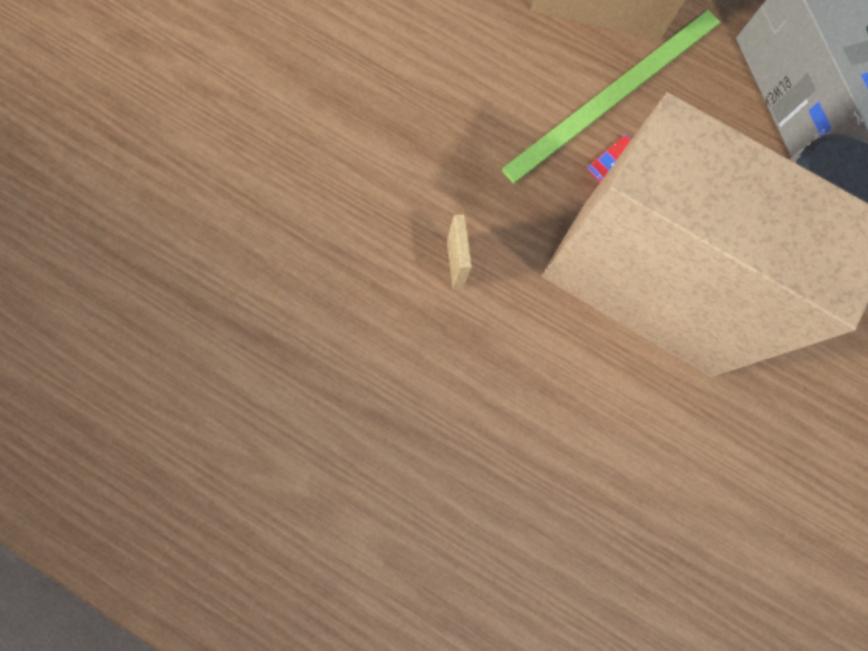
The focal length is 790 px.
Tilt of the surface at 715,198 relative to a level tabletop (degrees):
0
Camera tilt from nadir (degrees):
12
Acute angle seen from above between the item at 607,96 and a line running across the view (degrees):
40
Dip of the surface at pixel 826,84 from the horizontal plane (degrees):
90
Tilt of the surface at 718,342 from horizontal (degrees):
90
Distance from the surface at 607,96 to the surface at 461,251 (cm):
18.6
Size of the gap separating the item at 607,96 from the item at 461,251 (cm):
6.0
